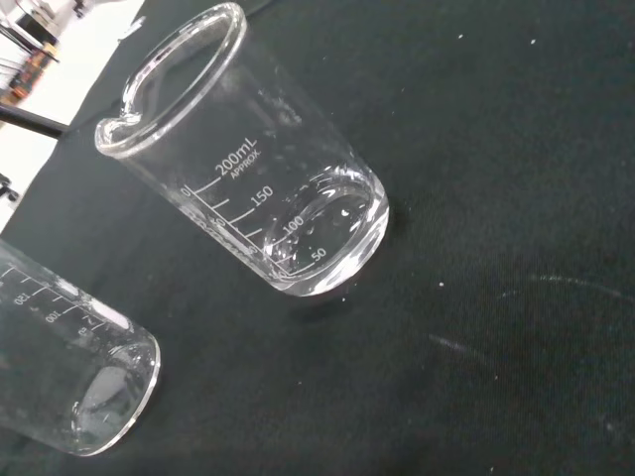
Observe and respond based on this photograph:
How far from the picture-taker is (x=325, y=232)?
0.231 m

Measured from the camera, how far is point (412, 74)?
30.3 centimetres

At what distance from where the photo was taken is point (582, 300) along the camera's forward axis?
0.579 feet

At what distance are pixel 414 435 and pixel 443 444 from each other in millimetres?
10

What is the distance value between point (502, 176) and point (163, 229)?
0.721 feet

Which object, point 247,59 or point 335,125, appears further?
point 335,125

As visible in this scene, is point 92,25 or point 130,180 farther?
point 92,25

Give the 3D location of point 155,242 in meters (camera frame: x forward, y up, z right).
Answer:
(0.368, -0.002, -0.100)

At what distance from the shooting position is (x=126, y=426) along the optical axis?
10.69 inches

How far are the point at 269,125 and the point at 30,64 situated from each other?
13.535 ft

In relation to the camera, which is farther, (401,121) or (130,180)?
(130,180)

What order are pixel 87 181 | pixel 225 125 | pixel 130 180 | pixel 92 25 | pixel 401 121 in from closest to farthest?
pixel 225 125
pixel 401 121
pixel 130 180
pixel 87 181
pixel 92 25

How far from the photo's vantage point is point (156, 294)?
33.0 centimetres

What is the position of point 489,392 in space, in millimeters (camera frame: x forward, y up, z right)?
(177, -45, 49)

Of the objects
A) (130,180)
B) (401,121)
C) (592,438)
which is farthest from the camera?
(130,180)

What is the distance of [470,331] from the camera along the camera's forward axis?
193 millimetres

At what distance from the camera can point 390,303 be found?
22.1 centimetres

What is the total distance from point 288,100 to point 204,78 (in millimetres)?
36

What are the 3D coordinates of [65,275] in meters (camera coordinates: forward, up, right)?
(0.421, -0.025, -0.175)

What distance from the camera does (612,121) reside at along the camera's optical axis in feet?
0.686

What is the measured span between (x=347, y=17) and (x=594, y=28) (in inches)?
7.15

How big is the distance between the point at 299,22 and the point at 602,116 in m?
0.270

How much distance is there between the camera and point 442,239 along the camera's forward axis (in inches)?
8.83
